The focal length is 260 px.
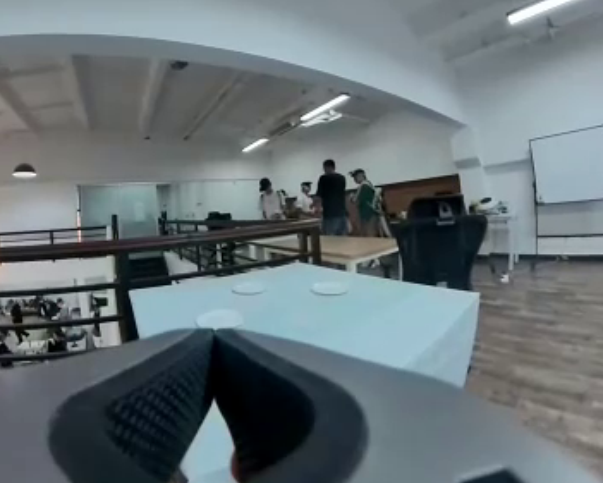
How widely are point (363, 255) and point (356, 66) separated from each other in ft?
5.307

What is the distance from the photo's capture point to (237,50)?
1326 mm

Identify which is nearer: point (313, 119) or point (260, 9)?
point (260, 9)

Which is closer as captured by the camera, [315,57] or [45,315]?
[315,57]

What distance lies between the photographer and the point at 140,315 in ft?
2.495

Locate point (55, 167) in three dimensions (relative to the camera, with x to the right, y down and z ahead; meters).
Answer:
(-5.263, -1.499, 3.799)

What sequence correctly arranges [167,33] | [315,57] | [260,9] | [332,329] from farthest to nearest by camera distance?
[315,57] > [260,9] > [167,33] > [332,329]

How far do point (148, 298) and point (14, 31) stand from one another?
1530 millimetres

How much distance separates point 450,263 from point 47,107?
6525 mm

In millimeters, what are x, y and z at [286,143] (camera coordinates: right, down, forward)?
(-336, -2676, 6892)

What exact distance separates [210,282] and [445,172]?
4.544 meters

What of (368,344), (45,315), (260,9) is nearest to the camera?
(368,344)

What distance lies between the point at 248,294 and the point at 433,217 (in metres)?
1.054

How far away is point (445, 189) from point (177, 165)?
5630 mm

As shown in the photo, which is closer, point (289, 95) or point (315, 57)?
point (315, 57)

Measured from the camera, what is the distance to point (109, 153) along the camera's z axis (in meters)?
4.546

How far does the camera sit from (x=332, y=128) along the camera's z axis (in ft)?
19.295

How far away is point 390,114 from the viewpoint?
4.930 metres

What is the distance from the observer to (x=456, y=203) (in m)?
1.405

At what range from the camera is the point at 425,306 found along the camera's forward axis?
858 mm

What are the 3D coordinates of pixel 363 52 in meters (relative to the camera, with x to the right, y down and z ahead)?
(0.694, -1.724, 2.148)

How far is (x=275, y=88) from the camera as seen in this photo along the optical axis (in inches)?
171.09

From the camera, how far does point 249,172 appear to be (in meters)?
6.251
